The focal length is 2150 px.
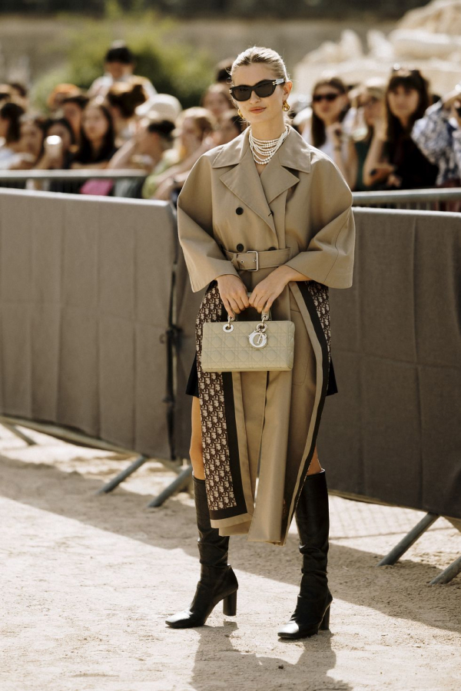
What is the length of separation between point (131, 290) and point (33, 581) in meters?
3.16

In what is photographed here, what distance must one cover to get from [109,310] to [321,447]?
2.26 meters

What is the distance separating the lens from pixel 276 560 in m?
10.1

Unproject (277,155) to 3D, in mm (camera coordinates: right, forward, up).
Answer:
(170, 7747, 684)

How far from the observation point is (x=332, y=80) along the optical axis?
51.7 ft

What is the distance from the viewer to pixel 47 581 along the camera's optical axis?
917 cm

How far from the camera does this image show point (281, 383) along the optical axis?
7605mm

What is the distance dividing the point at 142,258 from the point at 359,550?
2.24m

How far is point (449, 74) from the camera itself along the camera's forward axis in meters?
27.0

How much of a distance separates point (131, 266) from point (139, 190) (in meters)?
5.43

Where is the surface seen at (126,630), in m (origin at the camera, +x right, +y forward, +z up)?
(-0.39, 8.06, -1.07)

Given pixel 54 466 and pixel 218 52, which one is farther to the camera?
pixel 218 52

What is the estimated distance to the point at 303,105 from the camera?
760 inches

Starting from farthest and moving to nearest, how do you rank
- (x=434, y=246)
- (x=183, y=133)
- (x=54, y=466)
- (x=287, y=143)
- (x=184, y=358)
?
1. (x=183, y=133)
2. (x=54, y=466)
3. (x=184, y=358)
4. (x=434, y=246)
5. (x=287, y=143)

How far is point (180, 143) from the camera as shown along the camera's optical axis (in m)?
17.2

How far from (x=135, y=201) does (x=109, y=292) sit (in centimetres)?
73

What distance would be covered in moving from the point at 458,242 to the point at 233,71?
5.74 ft

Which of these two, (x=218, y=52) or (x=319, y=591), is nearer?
(x=319, y=591)

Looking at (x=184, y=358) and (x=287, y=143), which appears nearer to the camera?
(x=287, y=143)

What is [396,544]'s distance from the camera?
10.4 m

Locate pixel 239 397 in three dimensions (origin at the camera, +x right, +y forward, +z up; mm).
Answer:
(32, 7732, -186)

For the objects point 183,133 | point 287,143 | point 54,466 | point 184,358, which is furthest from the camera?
point 183,133

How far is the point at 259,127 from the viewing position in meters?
7.78
